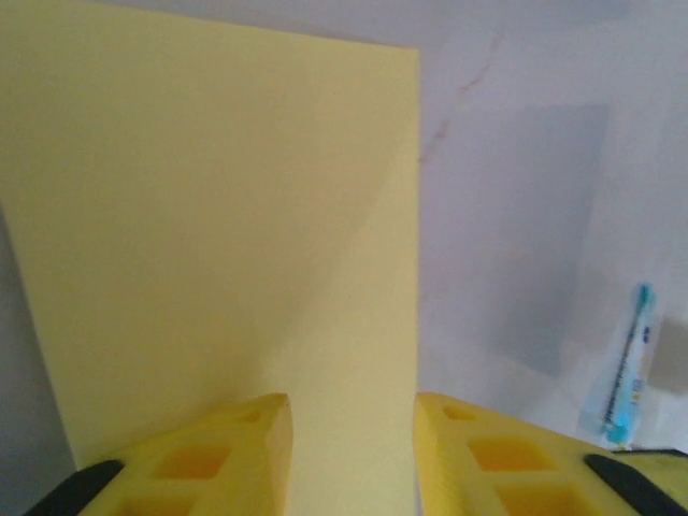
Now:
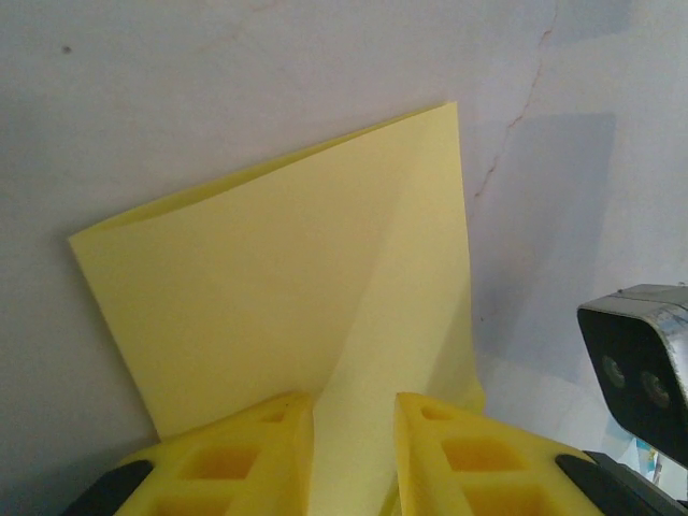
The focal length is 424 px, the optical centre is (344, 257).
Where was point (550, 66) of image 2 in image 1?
[515, 28]
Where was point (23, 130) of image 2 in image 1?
out of view
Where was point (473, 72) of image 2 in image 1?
[417, 23]
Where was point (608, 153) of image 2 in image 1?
[584, 132]
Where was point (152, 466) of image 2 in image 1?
on the gripper
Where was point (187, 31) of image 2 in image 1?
out of view
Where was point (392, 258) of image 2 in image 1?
[312, 221]
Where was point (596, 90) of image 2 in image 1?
[570, 62]
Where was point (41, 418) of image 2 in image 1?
out of view
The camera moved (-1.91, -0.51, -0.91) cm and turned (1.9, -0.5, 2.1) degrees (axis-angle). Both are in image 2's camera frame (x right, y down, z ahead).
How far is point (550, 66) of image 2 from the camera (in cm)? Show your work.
In image 1: (515, 28)
Lens distortion: small
Corrected for the turn = (515, 28) rotated by (-1.9, 0.5, -2.1) degrees = (508, 39)
Disparity in x = 508 - 550 = -42 px
Pixels from centre = 508 - 344 = 164 px
Depth = (focal length * move right - pixels from centre * move ahead) / disparity = (424 * (-1.91) - 164 * (-0.91)) / (-42) = (-809.84 - (-149.24)) / (-42) = -660.6 / (-42) = 15.7 cm
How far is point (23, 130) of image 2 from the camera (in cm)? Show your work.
In image 1: out of view, so can't triangulate
Estimated depth ≈ 5.3 cm
